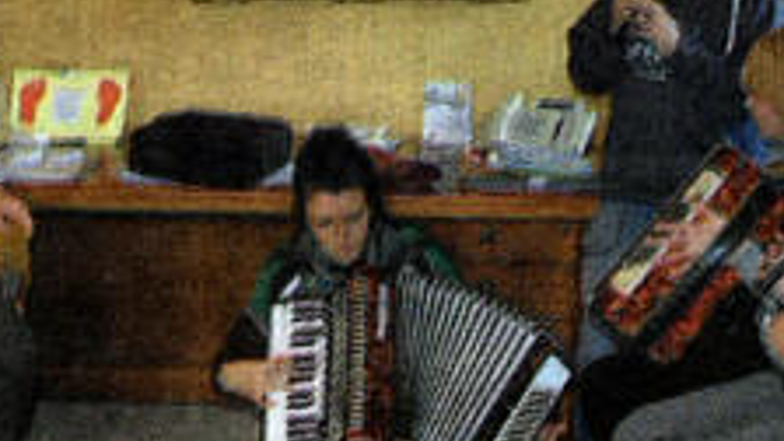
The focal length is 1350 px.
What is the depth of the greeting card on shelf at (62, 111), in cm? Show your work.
Endpoints: (8, 106), (128, 107)
Real span ≈ 33.2 cm
Span in the image = √((128 − 8)² + (107 − 106)²) = 120 px
Depth = focal length × real span ÷ span in the image = 1350 × 33.2 ÷ 120 = 373.5 cm
